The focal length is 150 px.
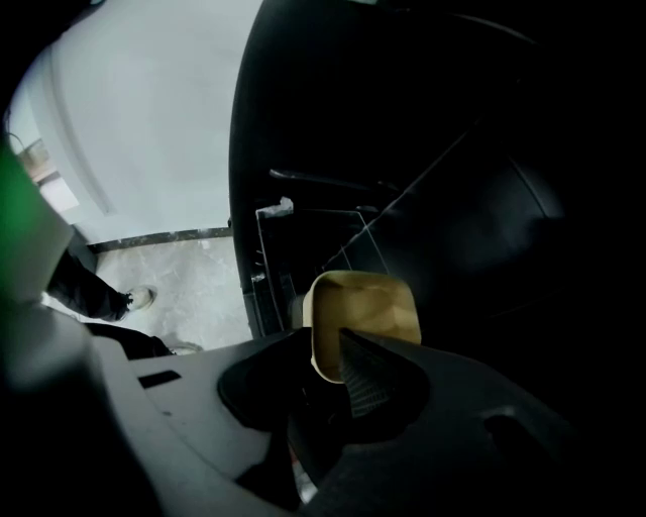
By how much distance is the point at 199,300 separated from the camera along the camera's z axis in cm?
58.5

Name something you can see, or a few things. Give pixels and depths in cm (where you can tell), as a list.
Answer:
- black mini fridge (433,151): 19.6 cm
- wire shelf (312,228)

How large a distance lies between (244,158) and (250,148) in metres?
0.013

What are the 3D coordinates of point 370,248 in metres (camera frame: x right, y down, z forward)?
(0.118, -0.019, 0.374)

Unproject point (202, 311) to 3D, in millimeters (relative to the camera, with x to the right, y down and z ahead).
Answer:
(-560, 255, 571)

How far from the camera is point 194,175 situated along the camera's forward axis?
39.9 centimetres

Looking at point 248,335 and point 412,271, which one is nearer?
point 412,271

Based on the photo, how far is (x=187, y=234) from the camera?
63.1 centimetres

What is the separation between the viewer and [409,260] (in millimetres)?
282

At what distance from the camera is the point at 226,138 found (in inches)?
13.59

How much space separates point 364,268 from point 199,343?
29.68 inches

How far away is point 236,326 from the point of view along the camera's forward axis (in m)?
0.610

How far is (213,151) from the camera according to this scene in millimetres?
363

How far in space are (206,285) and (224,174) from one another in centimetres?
51.7

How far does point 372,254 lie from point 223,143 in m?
0.551

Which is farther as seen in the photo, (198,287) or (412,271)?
(198,287)

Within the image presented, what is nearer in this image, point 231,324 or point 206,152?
point 206,152

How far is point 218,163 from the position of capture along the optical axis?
40.4cm
